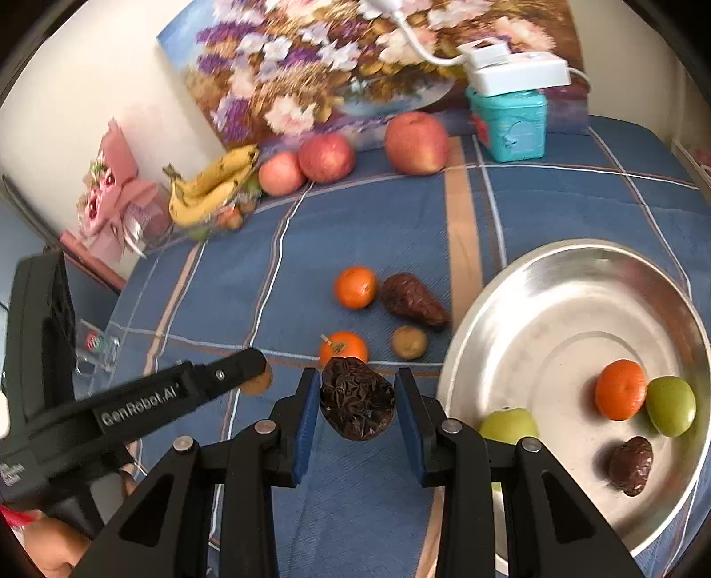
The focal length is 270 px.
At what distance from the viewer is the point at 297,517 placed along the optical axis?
162 millimetres

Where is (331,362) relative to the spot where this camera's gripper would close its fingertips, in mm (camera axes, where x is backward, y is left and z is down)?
(0, 12, -9)

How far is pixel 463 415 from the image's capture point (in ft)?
0.476

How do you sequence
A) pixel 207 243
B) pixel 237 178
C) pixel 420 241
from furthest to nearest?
pixel 207 243, pixel 237 178, pixel 420 241

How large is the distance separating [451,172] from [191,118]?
20.35 inches

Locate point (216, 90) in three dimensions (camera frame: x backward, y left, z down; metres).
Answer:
(-0.292, 0.222, -0.346)

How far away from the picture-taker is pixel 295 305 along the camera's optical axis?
0.865 feet

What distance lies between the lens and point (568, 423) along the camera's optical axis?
0.125 meters

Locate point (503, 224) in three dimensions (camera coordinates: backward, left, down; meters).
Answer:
(-0.204, -0.129, -0.070)

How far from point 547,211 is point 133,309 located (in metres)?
0.732

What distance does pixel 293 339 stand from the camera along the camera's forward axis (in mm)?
246

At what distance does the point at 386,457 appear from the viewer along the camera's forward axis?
0.166 metres

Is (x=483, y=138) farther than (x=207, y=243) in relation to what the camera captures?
No

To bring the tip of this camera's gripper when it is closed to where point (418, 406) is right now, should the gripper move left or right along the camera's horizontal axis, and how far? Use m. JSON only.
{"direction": "right", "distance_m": 0.021}

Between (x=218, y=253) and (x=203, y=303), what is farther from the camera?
(x=218, y=253)

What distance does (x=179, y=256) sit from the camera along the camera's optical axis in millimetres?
454

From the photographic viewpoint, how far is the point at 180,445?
6.2 centimetres

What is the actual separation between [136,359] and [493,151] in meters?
0.622

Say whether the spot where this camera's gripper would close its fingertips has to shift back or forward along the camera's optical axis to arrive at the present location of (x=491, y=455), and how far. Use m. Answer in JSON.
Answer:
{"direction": "back", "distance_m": 0.062}

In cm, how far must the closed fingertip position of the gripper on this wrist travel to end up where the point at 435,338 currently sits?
8.8

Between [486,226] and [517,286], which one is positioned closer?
[517,286]

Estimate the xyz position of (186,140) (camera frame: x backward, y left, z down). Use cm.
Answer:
(-43.1, 36.9, -36.2)

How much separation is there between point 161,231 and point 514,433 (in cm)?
77.5

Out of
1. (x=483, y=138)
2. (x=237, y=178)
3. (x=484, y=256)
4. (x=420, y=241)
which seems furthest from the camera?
(x=237, y=178)

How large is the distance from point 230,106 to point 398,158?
301 mm

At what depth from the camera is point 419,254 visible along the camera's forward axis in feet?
0.749

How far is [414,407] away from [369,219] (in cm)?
22.2
